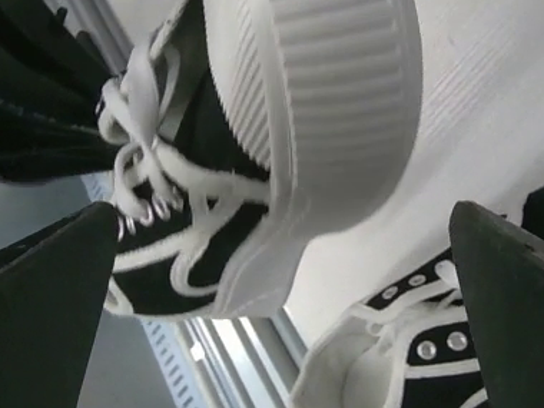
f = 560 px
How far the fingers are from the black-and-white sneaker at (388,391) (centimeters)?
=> 18.2
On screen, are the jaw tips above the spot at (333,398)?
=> yes
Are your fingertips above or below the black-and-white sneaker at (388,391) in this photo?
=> above
